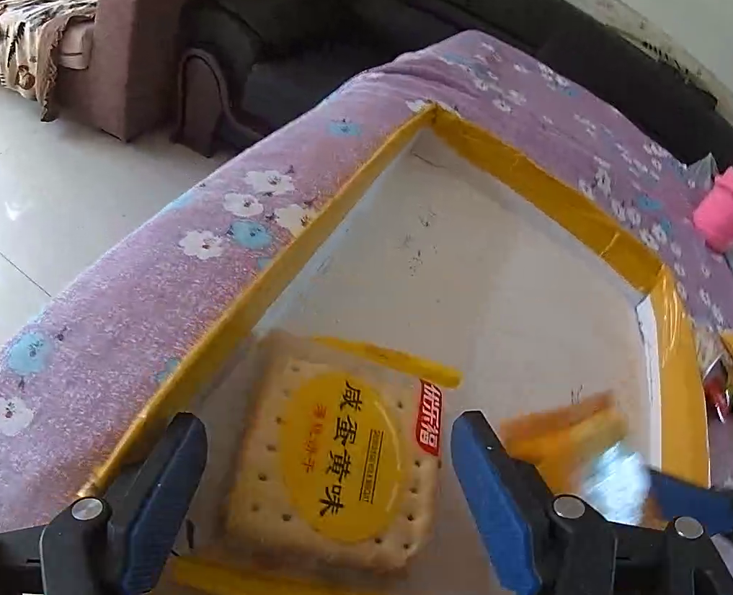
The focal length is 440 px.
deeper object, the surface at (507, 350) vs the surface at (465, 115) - The surface at (465, 115)
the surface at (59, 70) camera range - 106.4 centimeters
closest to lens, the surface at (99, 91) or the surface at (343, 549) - The surface at (343, 549)
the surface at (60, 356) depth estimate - 13.3 centimeters
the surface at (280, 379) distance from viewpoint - 13.7 centimeters
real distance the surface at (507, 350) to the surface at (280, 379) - 12.8 centimeters
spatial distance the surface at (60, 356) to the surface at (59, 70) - 150.1 centimeters
